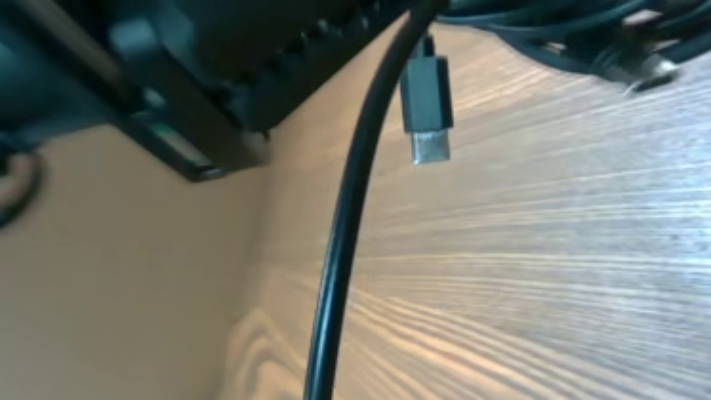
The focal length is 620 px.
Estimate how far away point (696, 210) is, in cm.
20.8
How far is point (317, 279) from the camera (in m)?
0.564
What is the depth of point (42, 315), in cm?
80.6
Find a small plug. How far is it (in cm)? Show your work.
Position in the image: (424, 79)
Opposite edges: (403, 100), (451, 97)
Apparent size = sqrt((451 - 403)**2 + (100 - 97)**2) = 48 px
True size ~ 1.0 cm
Depth = focal length * true size / apparent size = 620 * 1.0 / 48 = 12.9 cm
